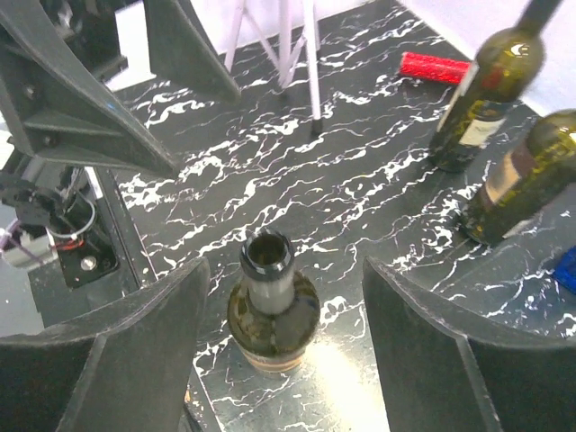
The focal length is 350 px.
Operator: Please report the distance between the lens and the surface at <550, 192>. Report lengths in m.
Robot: 0.377
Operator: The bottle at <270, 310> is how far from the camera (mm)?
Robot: 238
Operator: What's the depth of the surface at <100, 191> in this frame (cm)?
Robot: 54.4
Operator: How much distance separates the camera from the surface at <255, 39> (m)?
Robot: 0.720
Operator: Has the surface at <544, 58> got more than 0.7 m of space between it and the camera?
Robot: No
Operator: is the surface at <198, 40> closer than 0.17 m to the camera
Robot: No
